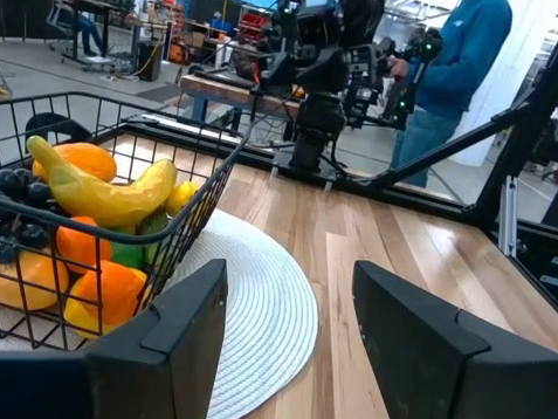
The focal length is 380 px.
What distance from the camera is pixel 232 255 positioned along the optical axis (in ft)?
1.43

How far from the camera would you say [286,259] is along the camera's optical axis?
458 mm

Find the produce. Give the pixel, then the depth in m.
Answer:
[102, 185], 0.324 m

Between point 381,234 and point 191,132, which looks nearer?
point 381,234

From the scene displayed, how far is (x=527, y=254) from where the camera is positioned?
2.524 ft

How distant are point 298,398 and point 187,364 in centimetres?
24.8

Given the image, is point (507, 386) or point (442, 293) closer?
point (507, 386)

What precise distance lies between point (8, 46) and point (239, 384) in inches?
213.81

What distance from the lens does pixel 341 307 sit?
1.315 ft

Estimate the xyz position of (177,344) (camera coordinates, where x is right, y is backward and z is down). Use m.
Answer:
(-0.017, -0.060, 0.022)

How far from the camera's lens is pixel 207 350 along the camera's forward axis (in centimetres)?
8.1

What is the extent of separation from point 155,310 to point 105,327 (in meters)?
0.23

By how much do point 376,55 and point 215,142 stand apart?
0.36 m

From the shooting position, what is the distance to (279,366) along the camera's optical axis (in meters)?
0.30

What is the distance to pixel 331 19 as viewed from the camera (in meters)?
0.57

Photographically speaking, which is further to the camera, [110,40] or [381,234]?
[110,40]

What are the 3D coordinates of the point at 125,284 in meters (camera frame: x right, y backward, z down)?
(-0.115, -0.278, 0.057)

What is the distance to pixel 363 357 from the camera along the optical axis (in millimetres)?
342
